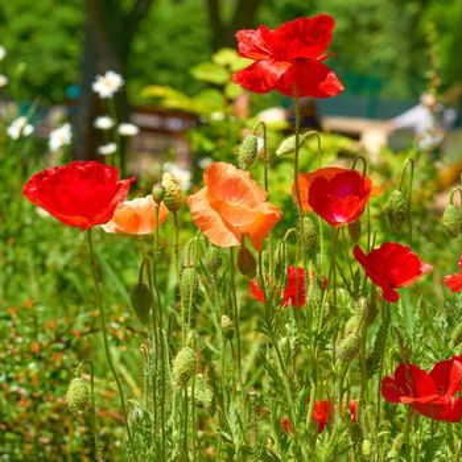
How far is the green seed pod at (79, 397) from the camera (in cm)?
147.8
